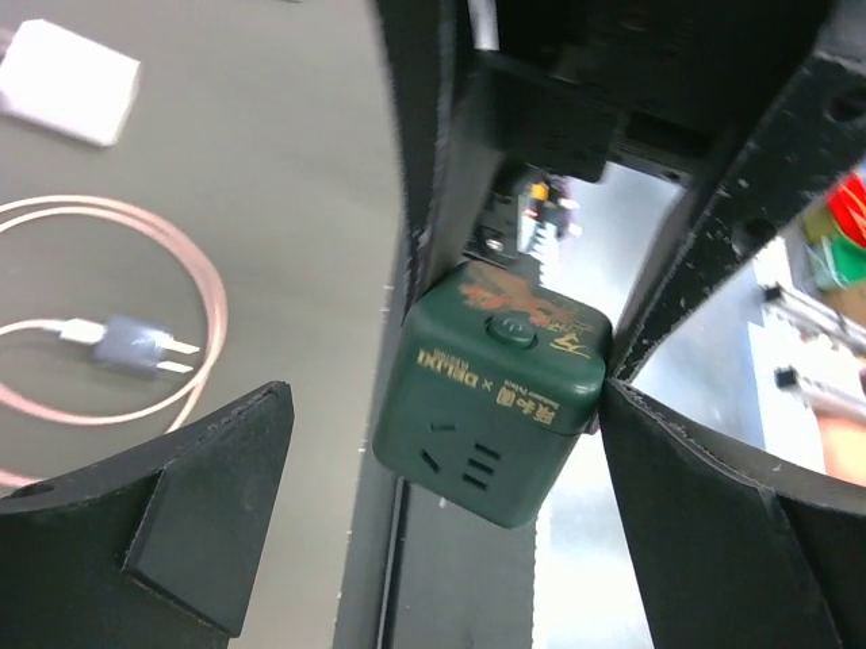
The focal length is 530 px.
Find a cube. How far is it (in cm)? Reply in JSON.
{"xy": [494, 399], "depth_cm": 14.1}
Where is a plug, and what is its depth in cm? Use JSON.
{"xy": [135, 345], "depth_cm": 29.4}
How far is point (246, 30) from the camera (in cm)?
43.3
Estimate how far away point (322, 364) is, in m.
0.38
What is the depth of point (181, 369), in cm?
32.8
